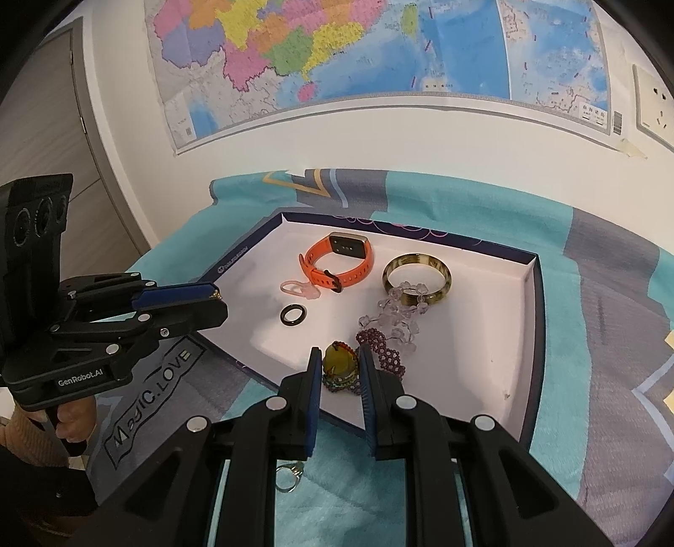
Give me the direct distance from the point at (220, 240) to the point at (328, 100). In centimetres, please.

The distance separating the point at (220, 240) and the point at (328, 100) is roughly 26.7 centimetres.

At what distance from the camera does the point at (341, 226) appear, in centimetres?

In camera coordinates, the point at (341, 226) has a depth of 28.0 centimetres.

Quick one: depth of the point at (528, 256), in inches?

The distance between the lens and the point at (528, 256) is 7.3 inches.

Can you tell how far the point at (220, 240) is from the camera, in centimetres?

The distance from the camera to the point at (220, 240) is 36.9 centimetres.

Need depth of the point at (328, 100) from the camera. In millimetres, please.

From the viewpoint of this photo, the point at (328, 100) is 294 millimetres away.

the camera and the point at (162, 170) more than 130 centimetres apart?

No

